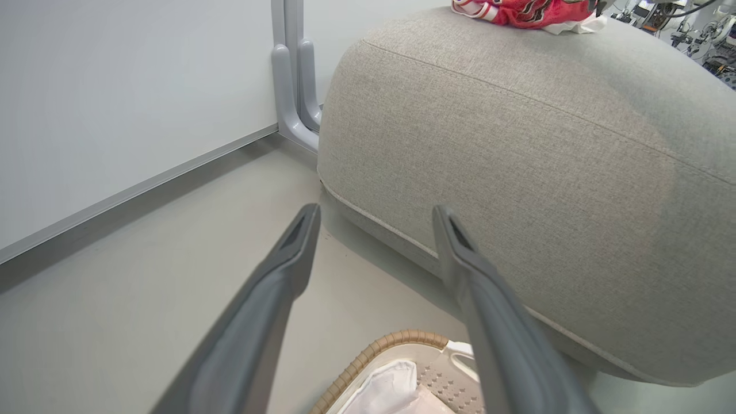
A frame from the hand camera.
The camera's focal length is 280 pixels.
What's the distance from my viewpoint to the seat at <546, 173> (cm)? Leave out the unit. 24.5
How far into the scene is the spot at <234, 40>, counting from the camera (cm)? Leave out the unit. 43.7
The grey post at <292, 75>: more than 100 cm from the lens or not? no
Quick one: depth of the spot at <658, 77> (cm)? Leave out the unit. 26.4
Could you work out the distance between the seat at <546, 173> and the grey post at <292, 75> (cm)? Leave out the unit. 50.1
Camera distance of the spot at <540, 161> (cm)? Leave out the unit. 24.5
